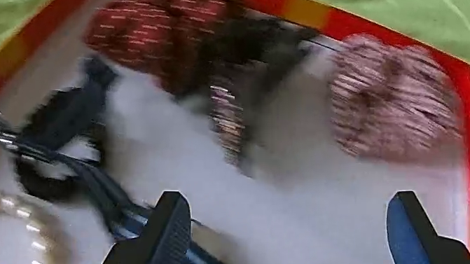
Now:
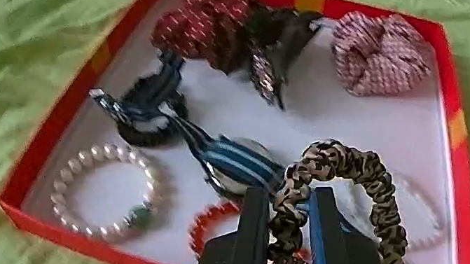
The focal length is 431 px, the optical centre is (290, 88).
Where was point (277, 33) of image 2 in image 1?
[255, 50]
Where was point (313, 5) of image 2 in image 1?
[311, 18]
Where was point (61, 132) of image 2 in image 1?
out of view
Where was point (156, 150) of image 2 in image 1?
[59, 207]
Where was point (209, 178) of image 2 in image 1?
out of view
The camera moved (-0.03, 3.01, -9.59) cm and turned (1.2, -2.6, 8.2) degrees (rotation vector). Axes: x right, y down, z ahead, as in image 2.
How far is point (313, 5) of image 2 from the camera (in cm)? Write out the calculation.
In image 1: (311, 18)
Lens distortion: small
Without the rotation = (311, 18) rotated by (-1.2, 2.6, -8.2) degrees = (321, 23)
Disparity in y = 23 - 5 = 18 px
Pixels from centre = 23 - 88 = -65 px
Depth = (focal length * move down - pixels from centre * move ahead) / disparity = (431 * 3.01 - (-65) * (-9.59)) / 18 = (1297.31 - 623.35) / 18 = 673.96 / 18 = 37.4 cm
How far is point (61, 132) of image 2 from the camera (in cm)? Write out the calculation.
In image 1: out of view, so can't triangulate
Estimated depth ≈ 25.5 cm
